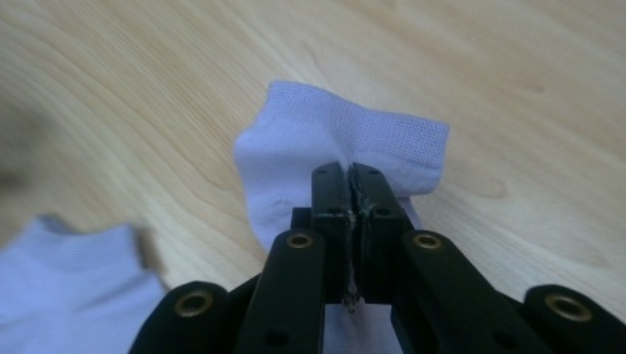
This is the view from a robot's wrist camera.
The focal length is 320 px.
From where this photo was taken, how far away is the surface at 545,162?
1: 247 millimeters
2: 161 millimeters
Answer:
2
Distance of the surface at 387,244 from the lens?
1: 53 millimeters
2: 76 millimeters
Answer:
2
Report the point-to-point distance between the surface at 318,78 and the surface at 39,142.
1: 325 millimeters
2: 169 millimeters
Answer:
2
